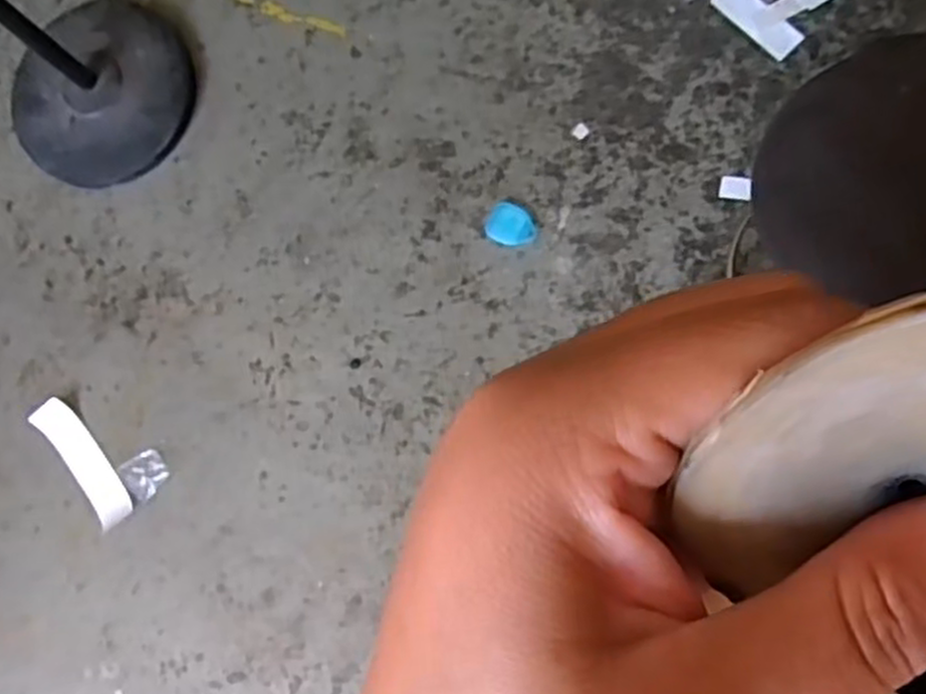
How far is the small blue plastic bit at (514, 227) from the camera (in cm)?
134.9
